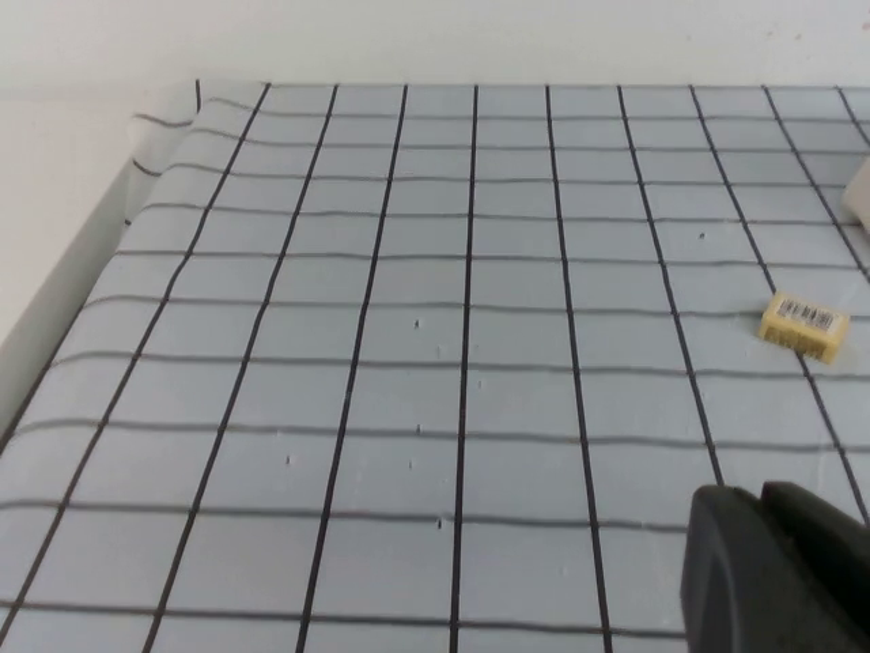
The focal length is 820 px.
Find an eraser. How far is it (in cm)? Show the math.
Location: (798, 325)
Endpoints: (795, 350), (811, 304)
Size in the image = sqrt((811 - 795)^2 + (350 - 304)^2) = 49 px
Actual size ≈ 2.3 cm
Distance = focal length * actual size / size in the image = 820 * 2.3 / 49 = 38.5 cm
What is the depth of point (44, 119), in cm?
56.9
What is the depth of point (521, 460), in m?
0.322
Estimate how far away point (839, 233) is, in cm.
43.6
